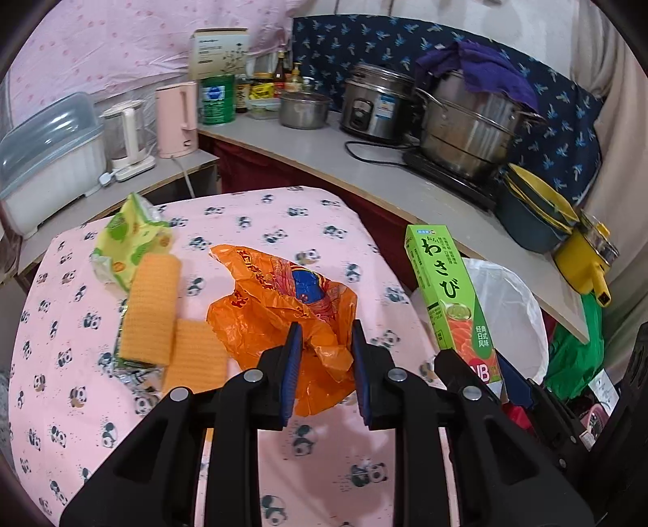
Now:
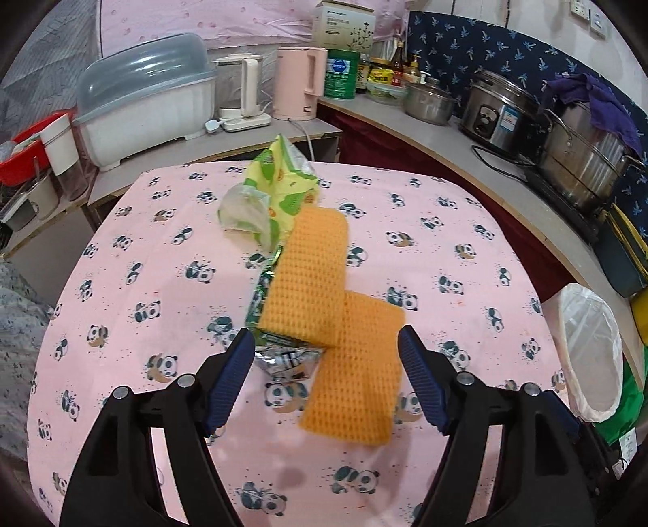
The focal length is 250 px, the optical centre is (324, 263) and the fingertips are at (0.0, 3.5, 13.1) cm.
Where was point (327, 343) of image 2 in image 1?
[161, 363]
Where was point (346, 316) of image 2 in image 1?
[180, 340]
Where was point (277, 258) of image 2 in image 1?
[127, 303]
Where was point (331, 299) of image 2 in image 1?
[161, 329]
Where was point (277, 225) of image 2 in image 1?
[122, 278]
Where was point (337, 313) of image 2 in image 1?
[165, 339]
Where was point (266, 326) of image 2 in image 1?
[122, 355]
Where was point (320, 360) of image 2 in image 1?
[164, 376]
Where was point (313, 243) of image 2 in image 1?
[147, 287]
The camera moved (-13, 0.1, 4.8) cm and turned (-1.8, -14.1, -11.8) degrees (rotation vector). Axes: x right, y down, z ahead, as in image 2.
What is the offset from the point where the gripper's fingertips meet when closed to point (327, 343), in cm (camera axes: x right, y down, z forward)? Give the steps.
Match in image 1: (161, 363)
Lens distortion: too large to triangulate
Depth ≈ 18.8 cm
Right of the camera ≈ 0.2 cm
Down from the camera ≈ 6.2 cm
From the fingertips = (right, down, depth) − fingertips = (0.2, 6.2, 18.8) − (0.0, 3.5, 13.1) = (0.2, 2.7, 5.7) cm
Between the fingers? no
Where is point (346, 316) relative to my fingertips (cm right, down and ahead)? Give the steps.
Match in image 1: (180, 340)
Lens distortion: too large to triangulate
Depth ≈ 21.5 cm
Right of the camera = (x − centre x) × depth ÷ focal length = (346 − 324) × 21.5 ÷ 250 = 1.9 cm
Down from the camera = (y − centre y) × depth ÷ focal length = (316 − 263) × 21.5 ÷ 250 = 4.6 cm
From the fingertips = (right, down, depth) − fingertips = (1.9, 4.6, 21.5) − (0.0, 3.5, 13.1) = (1.9, 1.1, 8.4) cm
Between the fingers? no
